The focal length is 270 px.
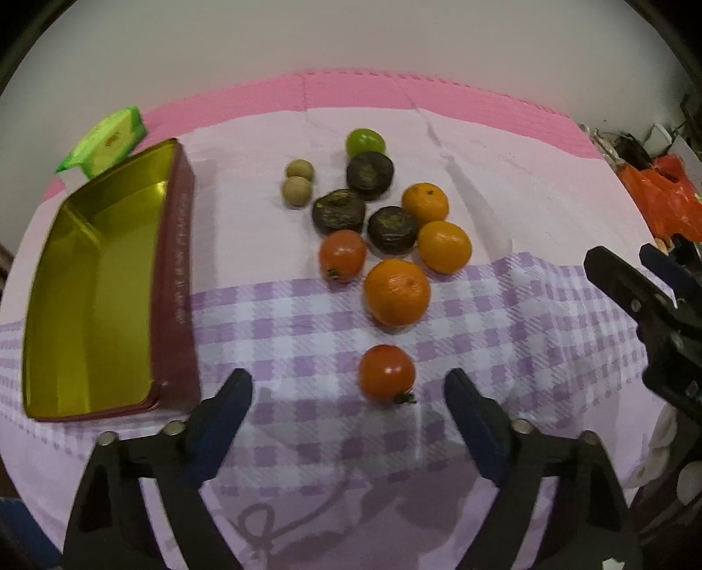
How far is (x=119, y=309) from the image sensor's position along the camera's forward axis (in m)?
0.159

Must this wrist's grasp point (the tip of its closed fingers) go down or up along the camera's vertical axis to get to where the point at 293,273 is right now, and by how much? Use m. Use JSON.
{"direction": "up", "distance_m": 0.051}

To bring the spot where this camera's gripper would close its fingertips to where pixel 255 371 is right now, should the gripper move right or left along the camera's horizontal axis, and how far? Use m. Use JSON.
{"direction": "left", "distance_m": 0.056}

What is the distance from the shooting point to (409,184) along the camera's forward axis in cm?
22.3

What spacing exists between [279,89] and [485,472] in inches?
18.05

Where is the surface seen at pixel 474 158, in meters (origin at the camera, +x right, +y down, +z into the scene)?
(0.139, -0.154, 0.248)

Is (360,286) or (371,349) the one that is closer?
(371,349)

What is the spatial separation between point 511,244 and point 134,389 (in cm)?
30.2

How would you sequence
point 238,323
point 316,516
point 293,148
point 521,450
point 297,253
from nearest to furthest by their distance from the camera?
point 521,450
point 316,516
point 238,323
point 297,253
point 293,148

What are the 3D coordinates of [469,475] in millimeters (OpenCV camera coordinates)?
(75, 112, 130)

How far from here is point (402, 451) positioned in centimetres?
13.6

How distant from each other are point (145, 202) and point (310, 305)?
0.695ft

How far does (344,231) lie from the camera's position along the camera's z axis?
166 millimetres

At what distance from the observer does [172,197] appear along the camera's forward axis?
15.9 centimetres

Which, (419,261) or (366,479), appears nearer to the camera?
(366,479)

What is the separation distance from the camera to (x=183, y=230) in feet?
0.572

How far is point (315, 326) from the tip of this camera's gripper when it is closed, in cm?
4.4

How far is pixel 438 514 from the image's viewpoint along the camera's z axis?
119mm

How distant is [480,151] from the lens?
25.8 centimetres

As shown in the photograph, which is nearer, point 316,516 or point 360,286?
point 316,516

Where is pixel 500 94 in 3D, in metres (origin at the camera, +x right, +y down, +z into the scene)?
(0.301, -0.405, 0.361)

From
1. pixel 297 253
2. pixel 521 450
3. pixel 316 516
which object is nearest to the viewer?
pixel 521 450

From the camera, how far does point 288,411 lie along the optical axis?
0.142 m

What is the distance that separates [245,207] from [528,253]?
0.233 meters

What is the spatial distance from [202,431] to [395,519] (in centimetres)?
12.8

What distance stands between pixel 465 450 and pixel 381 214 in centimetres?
16.6

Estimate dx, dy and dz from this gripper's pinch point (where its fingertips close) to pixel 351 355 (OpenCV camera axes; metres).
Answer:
(0.001, 0.000, 0.029)
